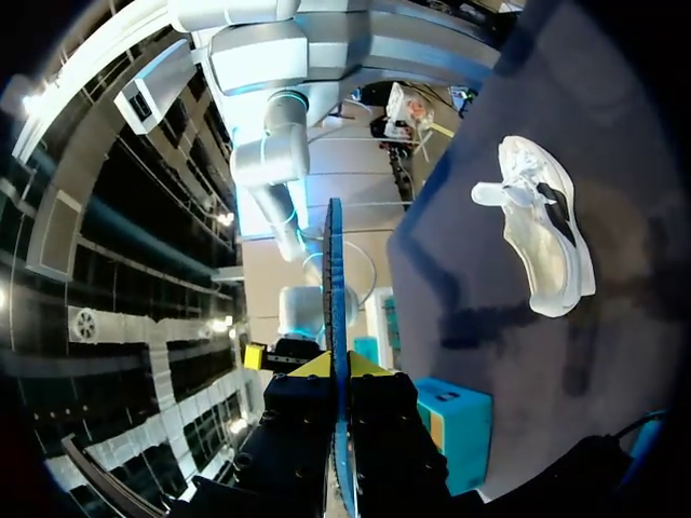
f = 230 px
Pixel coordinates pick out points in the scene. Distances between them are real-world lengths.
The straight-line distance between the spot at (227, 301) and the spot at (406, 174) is 5.79 metres.
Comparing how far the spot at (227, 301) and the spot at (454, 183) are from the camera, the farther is the spot at (227, 301).
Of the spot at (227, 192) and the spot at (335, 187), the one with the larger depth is the spot at (227, 192).
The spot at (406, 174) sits 2.51 metres from the camera.
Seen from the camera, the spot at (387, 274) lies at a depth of 2.31 metres.
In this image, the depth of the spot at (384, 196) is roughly 2.61 metres.
